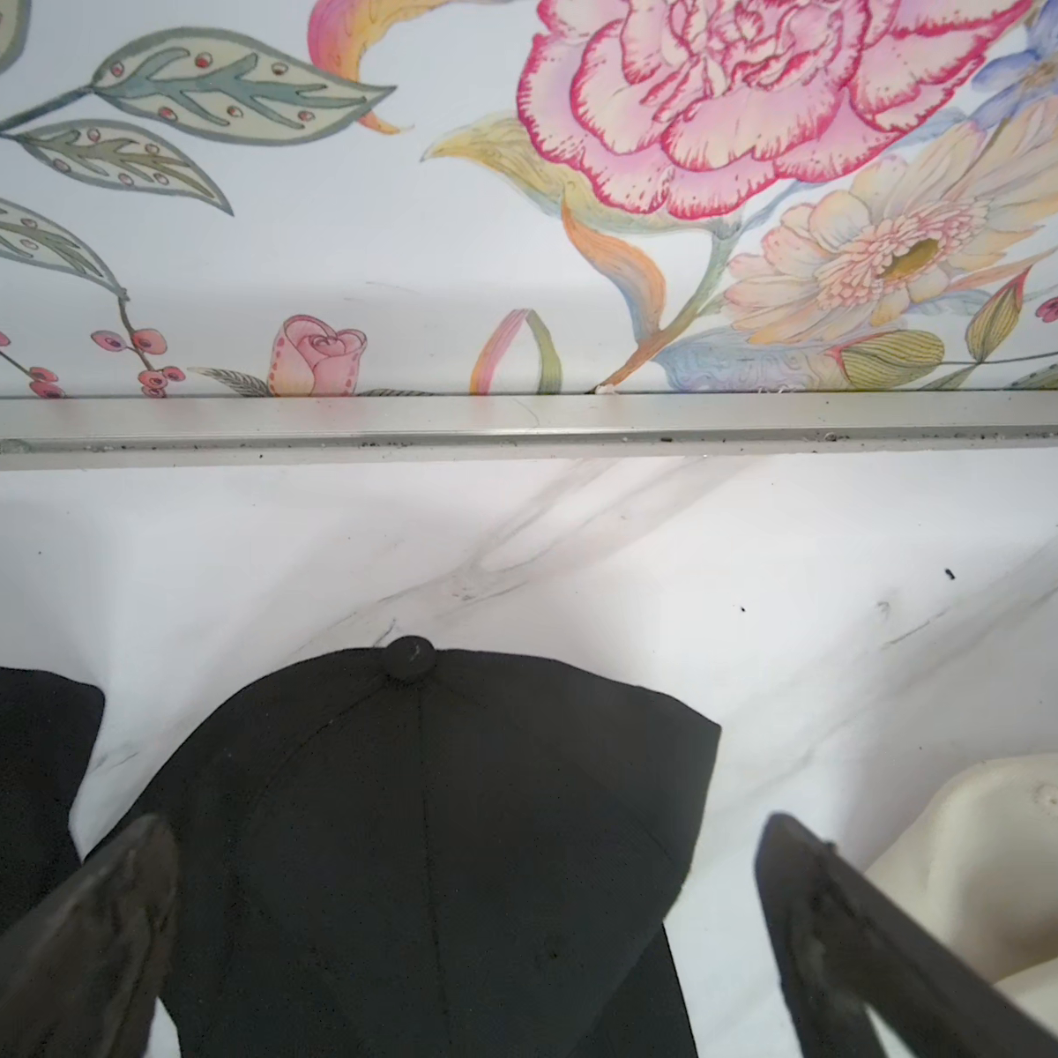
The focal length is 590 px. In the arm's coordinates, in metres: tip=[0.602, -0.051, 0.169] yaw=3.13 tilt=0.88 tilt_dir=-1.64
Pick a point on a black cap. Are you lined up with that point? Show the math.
Black cap: pixel (433, 817)
Going straight down, the gripper lands at: (454, 828)
Offset right in the image ≈ -0.005 m
Offset up in the image ≈ 0.003 m
Image right, in the arm's axes = (cos(yaw), sin(yaw)) = (cos(3.13), sin(3.13)) = (-1.000, 0.012)
Image up, in the arm's axes = (-sin(yaw), cos(yaw)) = (-0.012, -1.000)
Move = offset right × image right + offset up × image up = -0.005 × (-1.000, 0.012) + 0.003 × (-0.012, -1.000) = (0.005, -0.003) m
New position = tip + move = (0.602, -0.051) + (0.005, -0.003) = (0.607, -0.054) m
Distance to move = √(0.005² + (-0.003)²) = 0.006 m
Lined up (within 0.02 m)? 0.006 < 0.02, so yes
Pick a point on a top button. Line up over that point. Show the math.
Top button: pixel (409, 655)
Going straight down, the gripper lands at: (454, 828)
Offset right in the image ≈ -0.012 m
Offset up in the image ≈ 0.043 m
Image right, in the arm's axes = (cos(yaw), sin(yaw)) = (cos(3.13), sin(3.13)) = (-1.000, 0.012)
Image up, in the arm's axes = (-sin(yaw), cos(yaw)) = (-0.012, -1.000)
Move = offset right × image right + offset up × image up = -0.012 × (-1.000, 0.012) + 0.043 × (-0.012, -1.000) = (0.011, -0.043) m
New position = tip + move = (0.602, -0.051) + (0.011, -0.043) = (0.613, -0.094) m
Distance to move = √(0.011² + (-0.043)²) = 0.044 m
Lined up to begin with (within 0.02 m)? 0.044 ≥ 0.02, so no
